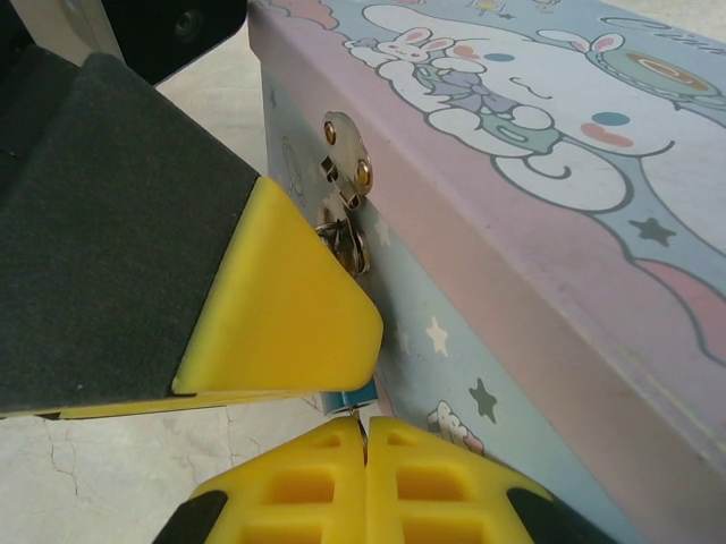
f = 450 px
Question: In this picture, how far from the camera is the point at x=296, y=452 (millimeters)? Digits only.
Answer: 75

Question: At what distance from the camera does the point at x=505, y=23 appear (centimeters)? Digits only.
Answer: 12.2

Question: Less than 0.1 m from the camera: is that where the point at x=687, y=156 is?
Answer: Yes

